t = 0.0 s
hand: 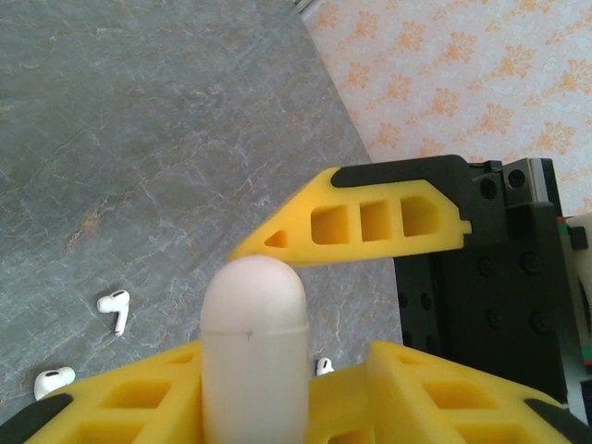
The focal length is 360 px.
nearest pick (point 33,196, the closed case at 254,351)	closed case at 254,351
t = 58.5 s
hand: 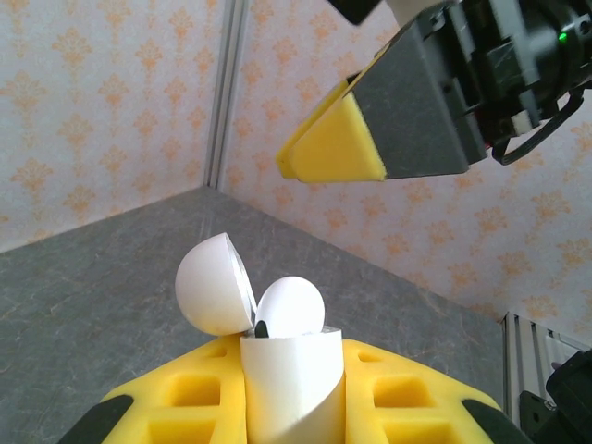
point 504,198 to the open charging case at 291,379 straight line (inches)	27.3
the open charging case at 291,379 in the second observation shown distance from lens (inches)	2.6
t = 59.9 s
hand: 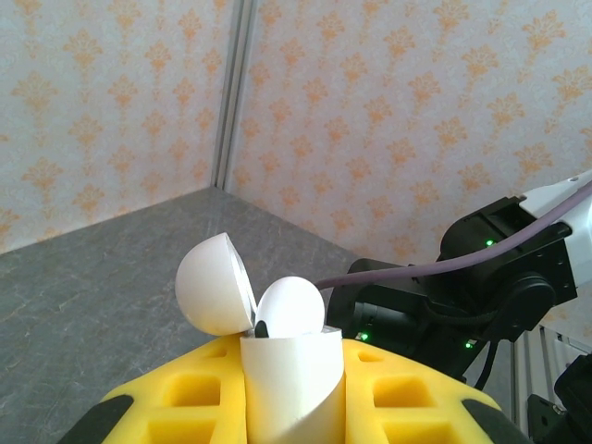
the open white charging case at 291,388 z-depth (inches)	2.6
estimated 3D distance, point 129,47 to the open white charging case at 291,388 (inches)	26.9
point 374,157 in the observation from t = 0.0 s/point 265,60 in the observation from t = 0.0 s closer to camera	point 265,60 in the observation from t = 0.0 s
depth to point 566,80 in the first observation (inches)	22.4
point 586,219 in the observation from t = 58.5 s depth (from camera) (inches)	23.4
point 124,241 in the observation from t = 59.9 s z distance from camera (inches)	24.4
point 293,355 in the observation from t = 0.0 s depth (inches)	2.7
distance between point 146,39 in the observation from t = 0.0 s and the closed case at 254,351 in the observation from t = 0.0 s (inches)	17.3
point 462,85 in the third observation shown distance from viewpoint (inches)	24.7
